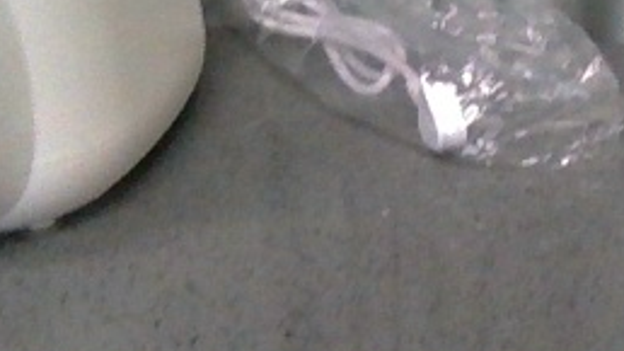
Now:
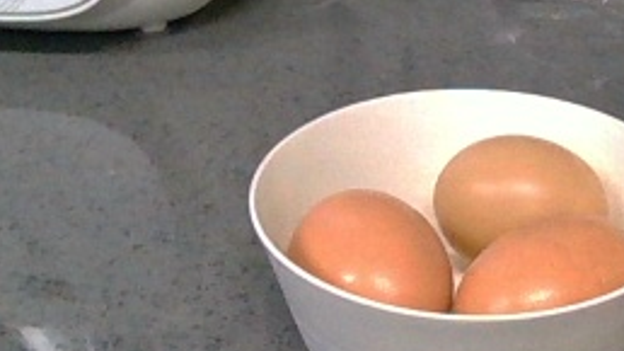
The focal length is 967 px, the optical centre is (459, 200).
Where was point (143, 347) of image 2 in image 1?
out of view
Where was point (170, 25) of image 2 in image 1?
[60, 221]
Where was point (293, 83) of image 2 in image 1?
[192, 314]
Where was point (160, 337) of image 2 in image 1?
out of view
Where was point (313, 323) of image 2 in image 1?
out of view
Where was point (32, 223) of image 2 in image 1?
out of view
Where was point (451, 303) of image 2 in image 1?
out of view
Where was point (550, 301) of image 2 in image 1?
out of view
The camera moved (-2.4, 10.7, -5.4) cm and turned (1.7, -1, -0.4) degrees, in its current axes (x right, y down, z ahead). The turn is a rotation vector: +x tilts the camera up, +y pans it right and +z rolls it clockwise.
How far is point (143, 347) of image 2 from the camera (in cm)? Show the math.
Same point in image 1: out of view, so can't triangulate
Estimated depth ≈ 27.2 cm
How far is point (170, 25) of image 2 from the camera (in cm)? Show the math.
Same point in image 1: (60, 221)
Lens distortion: small
With the camera's turn undone = (60, 221) rotated by (-1.7, 1, 0.4) degrees = (79, 247)
Shift in y = 247 − 25 = 222 px
Pixels from centre = 247 − 200 = 47 px
Depth = (focal length × move down − pixels from centre × move ahead) / shift = (967 × 10.7 − 47 × (-5.4)) / 222 = (10346.9 − (-253.8)) / 222 = 10600.7 / 222 = 47.8 cm
